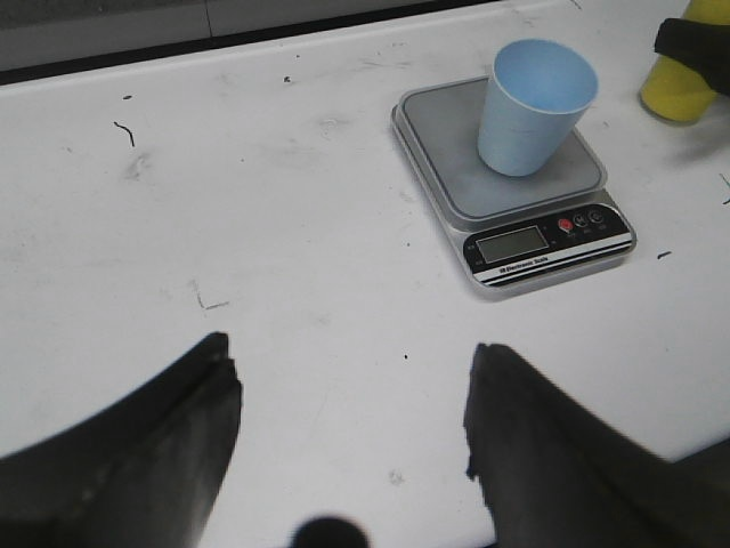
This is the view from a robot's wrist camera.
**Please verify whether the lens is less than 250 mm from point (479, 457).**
Yes

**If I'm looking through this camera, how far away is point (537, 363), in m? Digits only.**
0.407

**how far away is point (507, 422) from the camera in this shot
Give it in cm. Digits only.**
9.9

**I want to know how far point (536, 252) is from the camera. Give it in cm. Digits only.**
43.3

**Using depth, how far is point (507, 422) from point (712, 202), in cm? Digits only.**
49.9

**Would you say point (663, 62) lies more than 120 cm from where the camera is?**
No

